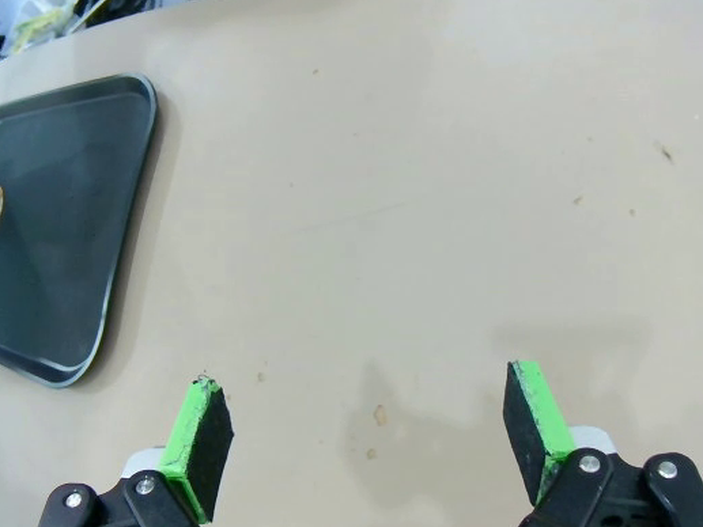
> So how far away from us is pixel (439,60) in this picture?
~0.299 m
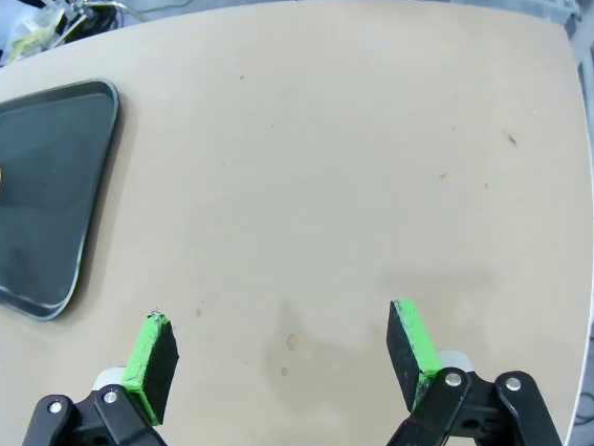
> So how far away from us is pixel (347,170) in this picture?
~0.281 m
